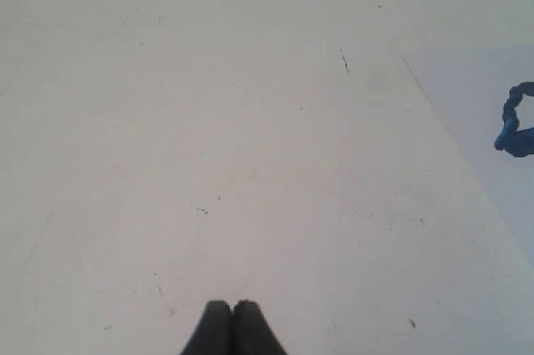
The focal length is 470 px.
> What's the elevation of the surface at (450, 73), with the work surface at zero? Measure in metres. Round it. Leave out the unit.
0.00
